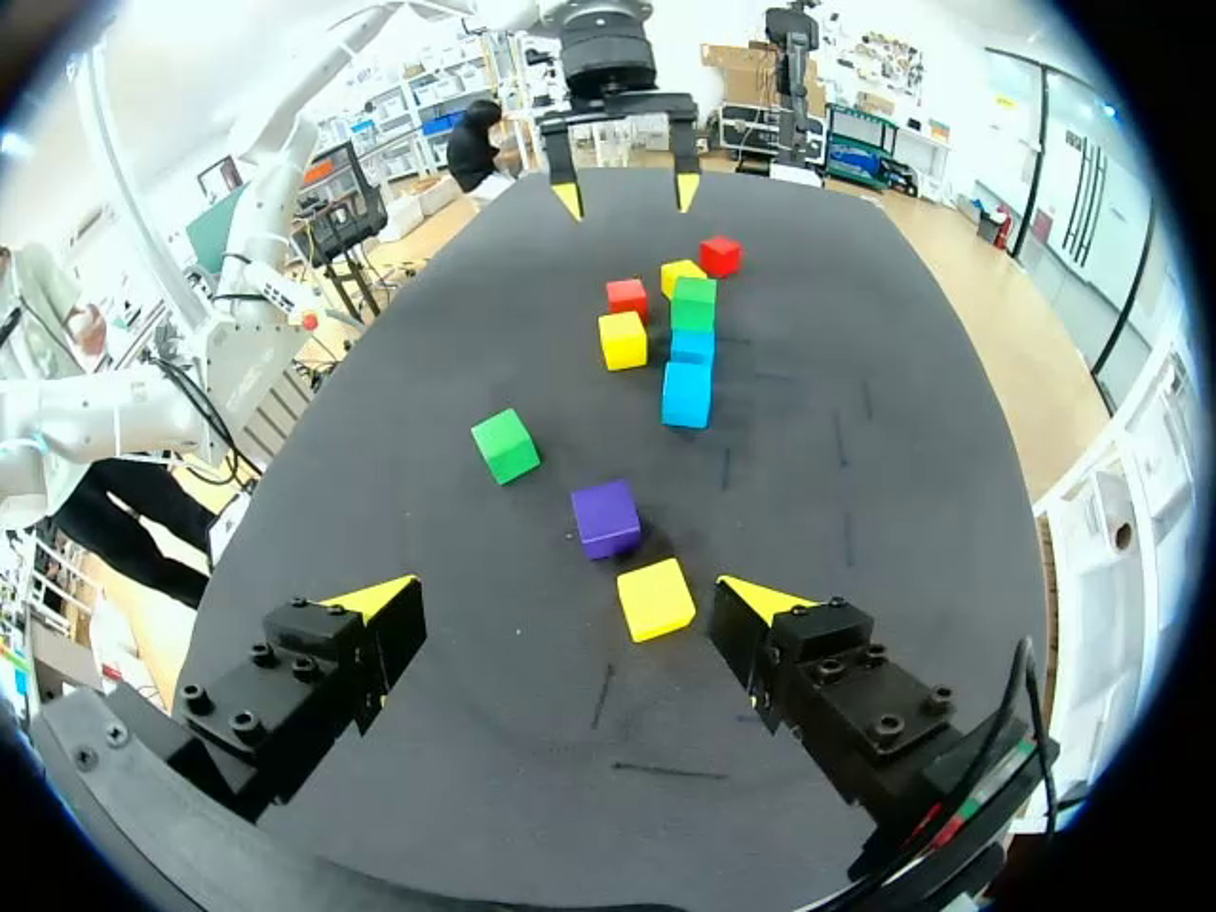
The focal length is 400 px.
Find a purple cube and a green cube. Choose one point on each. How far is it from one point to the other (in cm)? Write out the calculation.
Purple cube: pixel (610, 527), depth ≈ 19.7 cm
Green cube: pixel (508, 451), depth ≈ 23.5 cm
Gap across the image ≈ 6.9 cm
Depth gap = 23.5 - 19.7 = 3.8 cm
Straight-line distance = √(gap across the image² + depth gap²) = √(6.9² + 3.8²) = 7.9 cm
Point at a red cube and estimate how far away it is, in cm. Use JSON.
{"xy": [719, 251], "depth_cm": 34.1}
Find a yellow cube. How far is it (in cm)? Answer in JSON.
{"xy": [656, 599], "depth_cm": 17.1}
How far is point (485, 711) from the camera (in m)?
0.172
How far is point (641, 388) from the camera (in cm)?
28.8
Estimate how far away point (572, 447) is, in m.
0.265
